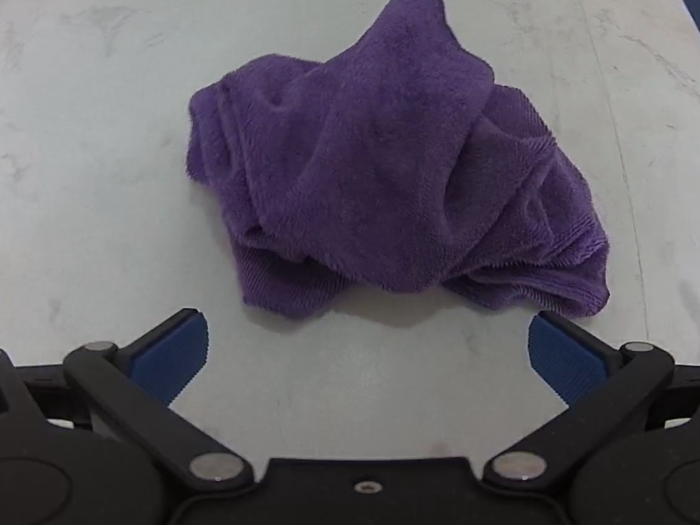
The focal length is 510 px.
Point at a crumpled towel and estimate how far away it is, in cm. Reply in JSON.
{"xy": [392, 164], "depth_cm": 24.5}
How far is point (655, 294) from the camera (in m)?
0.28
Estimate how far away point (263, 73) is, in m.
0.28
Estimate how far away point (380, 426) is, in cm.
22.8
